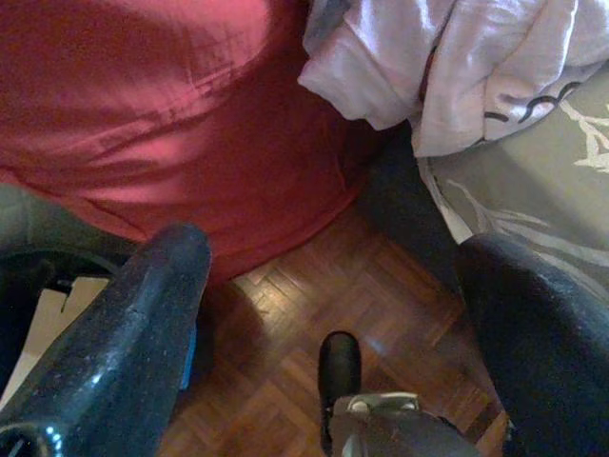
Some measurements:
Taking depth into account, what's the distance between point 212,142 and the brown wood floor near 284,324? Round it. Roughly 41 cm
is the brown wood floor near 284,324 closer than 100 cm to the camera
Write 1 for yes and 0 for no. 1
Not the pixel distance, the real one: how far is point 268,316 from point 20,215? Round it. Roughly 38 cm
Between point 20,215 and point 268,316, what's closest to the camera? Point 20,215
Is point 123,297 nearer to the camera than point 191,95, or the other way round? Point 123,297
